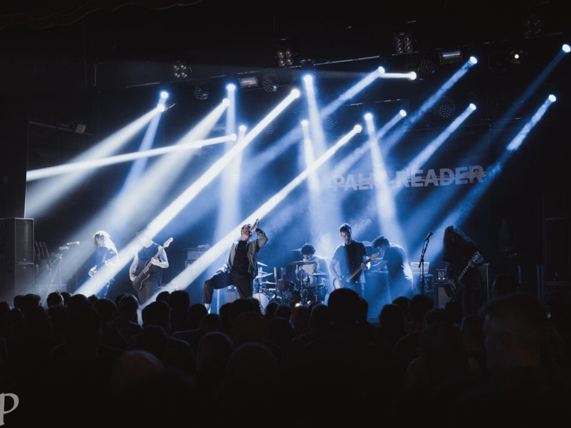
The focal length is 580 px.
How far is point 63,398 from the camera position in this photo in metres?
2.65

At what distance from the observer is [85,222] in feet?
48.4

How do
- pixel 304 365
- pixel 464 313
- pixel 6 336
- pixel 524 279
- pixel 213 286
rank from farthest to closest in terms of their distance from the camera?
pixel 524 279 > pixel 213 286 > pixel 464 313 > pixel 6 336 > pixel 304 365

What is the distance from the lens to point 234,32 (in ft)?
35.8

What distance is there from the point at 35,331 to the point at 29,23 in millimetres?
4657

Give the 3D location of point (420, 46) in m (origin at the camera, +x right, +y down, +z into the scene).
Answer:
(2.49, -3.09, 10.67)

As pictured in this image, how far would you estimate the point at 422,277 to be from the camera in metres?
10.4

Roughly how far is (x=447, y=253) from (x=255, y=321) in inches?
261

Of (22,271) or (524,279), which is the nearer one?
(22,271)

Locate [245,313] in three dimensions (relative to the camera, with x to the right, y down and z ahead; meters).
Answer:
(-0.29, 0.71, 4.14)

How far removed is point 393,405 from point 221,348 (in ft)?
4.53

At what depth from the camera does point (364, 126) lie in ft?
49.9

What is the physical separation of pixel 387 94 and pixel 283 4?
4.80m

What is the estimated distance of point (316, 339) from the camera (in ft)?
11.3

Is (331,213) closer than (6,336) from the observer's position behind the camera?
No

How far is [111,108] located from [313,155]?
5466mm

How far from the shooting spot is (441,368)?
9.52 feet

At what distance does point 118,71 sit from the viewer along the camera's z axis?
509 inches

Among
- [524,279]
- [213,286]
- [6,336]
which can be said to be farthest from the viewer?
[524,279]

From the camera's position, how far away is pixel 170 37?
11493 millimetres

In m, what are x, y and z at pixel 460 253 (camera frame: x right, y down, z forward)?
(2.98, 0.67, 9.85)

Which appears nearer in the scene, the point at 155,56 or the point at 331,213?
the point at 155,56

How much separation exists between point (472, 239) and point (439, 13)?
6.52 m
